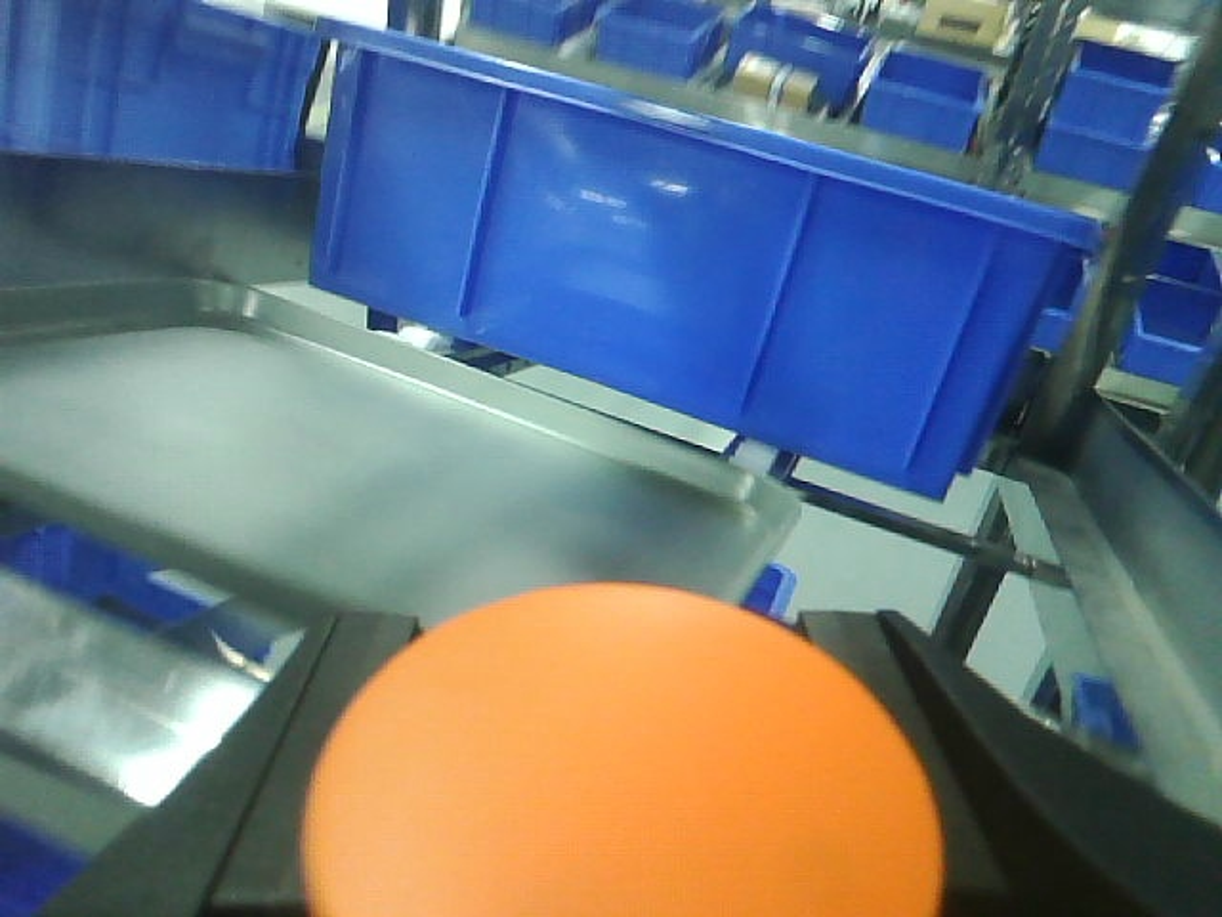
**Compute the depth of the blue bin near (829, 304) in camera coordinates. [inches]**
21 inches or so.

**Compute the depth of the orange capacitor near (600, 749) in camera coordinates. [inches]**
3 inches or so.

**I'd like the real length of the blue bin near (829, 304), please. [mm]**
It's 441 millimetres long.

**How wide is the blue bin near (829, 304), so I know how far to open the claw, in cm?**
It measures about 17 centimetres.

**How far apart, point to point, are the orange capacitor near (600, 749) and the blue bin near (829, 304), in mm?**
Just about 489 millimetres.

